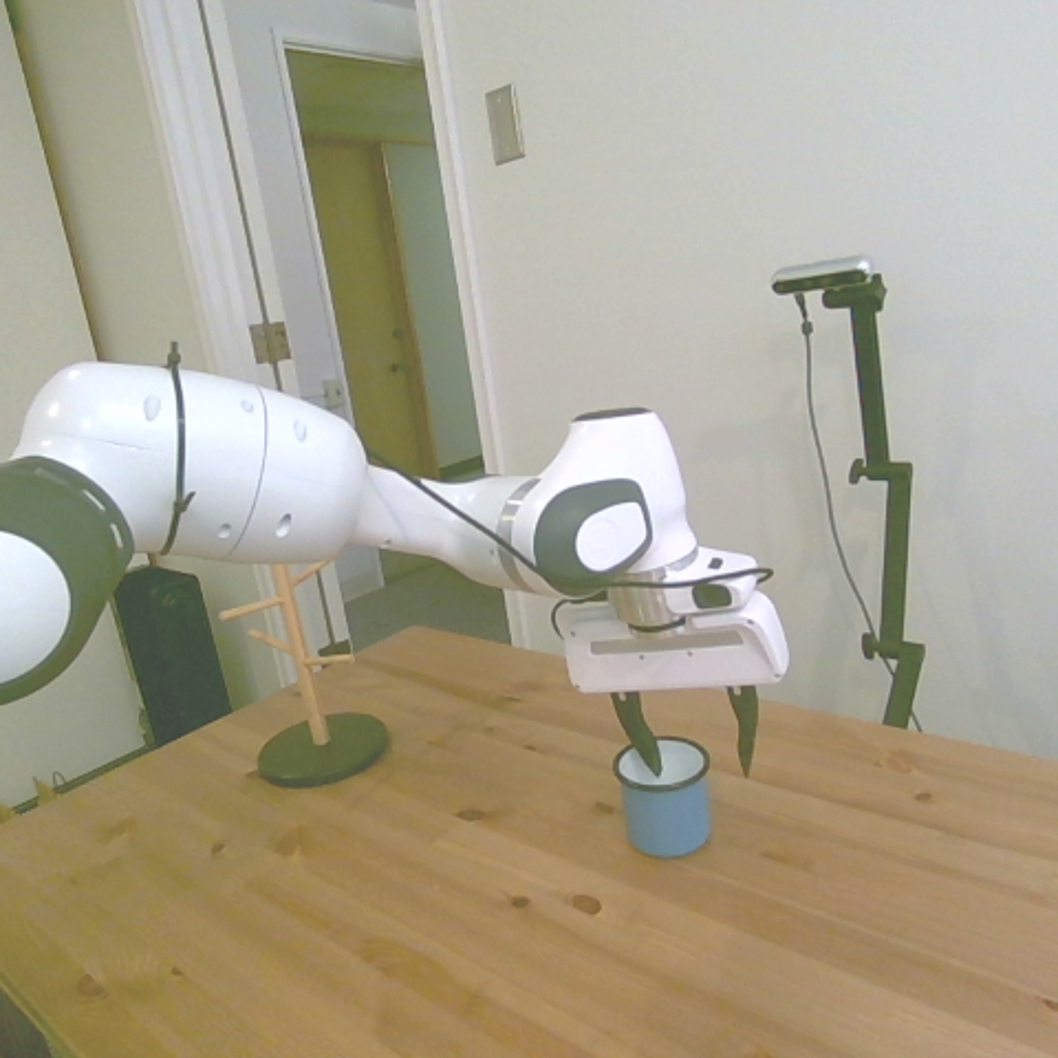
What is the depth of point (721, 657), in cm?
73.9
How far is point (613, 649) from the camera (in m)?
0.781
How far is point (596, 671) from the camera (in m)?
0.793
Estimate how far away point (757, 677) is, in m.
0.733
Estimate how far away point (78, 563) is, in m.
0.396
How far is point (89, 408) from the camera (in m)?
0.443
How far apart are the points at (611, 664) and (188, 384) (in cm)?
44.6
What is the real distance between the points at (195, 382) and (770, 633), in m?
0.470
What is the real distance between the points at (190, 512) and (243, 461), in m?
0.039
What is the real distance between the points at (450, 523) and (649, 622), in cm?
18.3
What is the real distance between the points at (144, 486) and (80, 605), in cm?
8.2
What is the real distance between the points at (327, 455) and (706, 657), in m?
0.386
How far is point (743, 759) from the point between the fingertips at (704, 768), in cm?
4.7
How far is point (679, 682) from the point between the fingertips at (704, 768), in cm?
10.2
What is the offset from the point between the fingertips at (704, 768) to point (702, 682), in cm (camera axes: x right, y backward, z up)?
-1.1, 5.3, 8.9
